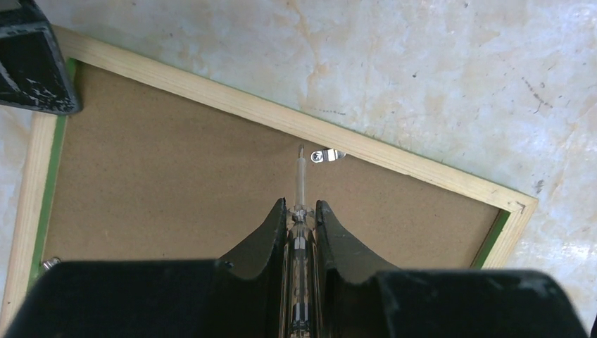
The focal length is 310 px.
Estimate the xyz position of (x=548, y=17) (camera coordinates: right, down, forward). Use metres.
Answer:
(0.163, -0.101, 0.200)

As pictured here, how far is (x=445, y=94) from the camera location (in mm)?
210

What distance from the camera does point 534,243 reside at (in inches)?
9.40

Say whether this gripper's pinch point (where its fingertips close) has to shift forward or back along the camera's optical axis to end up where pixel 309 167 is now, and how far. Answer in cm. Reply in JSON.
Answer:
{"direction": "forward", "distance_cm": 6.3}

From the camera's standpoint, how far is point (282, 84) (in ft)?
0.679

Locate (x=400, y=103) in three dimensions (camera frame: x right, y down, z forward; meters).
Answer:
(0.068, -0.046, 0.211)

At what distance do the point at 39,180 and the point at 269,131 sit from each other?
161mm

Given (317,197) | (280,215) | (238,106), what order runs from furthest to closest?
(317,197) → (238,106) → (280,215)

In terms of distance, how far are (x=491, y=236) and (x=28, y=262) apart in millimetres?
342

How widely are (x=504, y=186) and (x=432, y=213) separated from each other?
54 mm

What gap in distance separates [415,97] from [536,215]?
0.136 metres

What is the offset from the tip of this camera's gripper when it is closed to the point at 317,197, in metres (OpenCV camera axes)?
(0.010, 0.001, 0.067)

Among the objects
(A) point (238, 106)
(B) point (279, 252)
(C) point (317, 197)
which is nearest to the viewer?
(B) point (279, 252)

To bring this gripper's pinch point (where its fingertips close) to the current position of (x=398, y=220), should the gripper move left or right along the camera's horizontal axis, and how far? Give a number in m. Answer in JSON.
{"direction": "right", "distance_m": 0.070}

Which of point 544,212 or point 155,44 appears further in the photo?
point 544,212

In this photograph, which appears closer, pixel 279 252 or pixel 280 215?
pixel 279 252

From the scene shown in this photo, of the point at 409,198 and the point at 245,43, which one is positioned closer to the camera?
the point at 245,43

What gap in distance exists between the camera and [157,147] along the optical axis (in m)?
0.202

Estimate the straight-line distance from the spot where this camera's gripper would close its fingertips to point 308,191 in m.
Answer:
0.067

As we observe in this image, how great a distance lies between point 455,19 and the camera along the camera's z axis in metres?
0.199

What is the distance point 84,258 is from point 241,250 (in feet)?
0.655

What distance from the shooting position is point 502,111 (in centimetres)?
21.4

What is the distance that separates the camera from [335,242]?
9.2cm

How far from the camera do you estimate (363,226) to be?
0.224 m

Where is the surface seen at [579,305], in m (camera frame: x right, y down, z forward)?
(0.231, 0.114, 0.253)

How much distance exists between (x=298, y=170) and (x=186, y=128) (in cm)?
7.9

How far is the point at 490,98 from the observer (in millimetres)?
212
